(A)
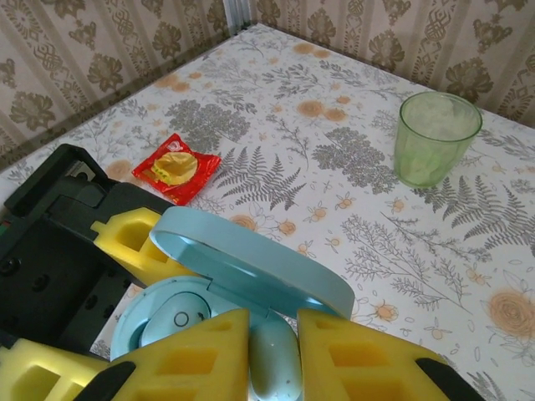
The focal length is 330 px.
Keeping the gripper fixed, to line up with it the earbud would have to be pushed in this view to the right.
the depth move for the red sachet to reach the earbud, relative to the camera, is closer
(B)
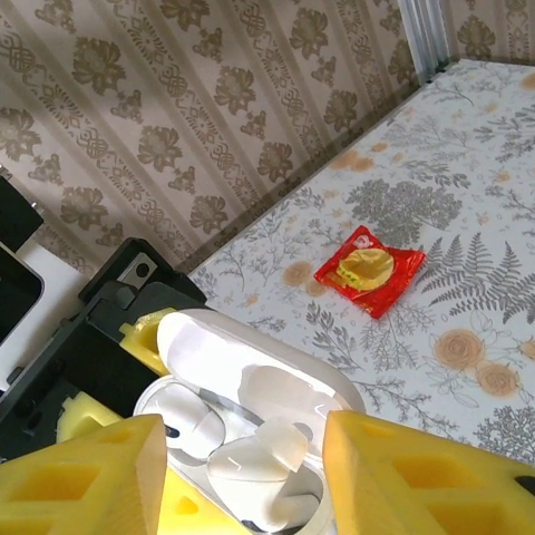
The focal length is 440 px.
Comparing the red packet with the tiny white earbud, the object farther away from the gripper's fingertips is the red packet.
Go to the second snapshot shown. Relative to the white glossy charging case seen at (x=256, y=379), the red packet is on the right in the image.
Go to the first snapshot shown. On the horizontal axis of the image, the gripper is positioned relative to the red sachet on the right.
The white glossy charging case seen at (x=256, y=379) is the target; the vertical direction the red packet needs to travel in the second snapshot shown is down.
